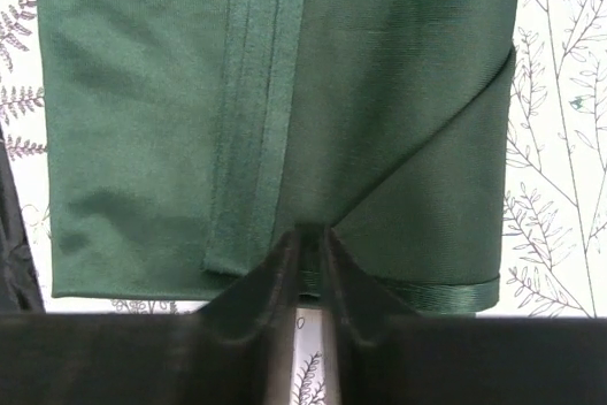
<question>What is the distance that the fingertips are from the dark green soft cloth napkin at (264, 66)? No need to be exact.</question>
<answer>Around 6 centimetres to the dark green soft cloth napkin at (264, 66).</answer>
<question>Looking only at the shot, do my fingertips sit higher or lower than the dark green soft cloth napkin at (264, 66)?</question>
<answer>In the shot, the fingertips appear lower than the dark green soft cloth napkin at (264, 66).</answer>
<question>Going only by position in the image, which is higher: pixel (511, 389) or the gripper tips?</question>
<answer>The gripper tips are higher in the image.</answer>
